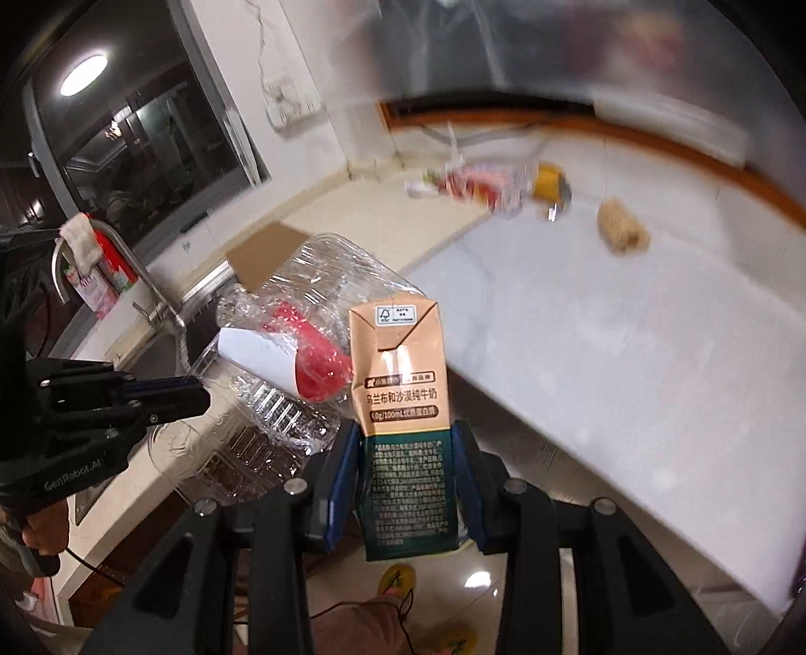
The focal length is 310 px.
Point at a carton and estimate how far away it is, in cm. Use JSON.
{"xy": [407, 497], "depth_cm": 10.2}
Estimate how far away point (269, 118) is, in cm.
56.1
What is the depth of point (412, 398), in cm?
11.4
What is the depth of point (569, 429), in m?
0.207
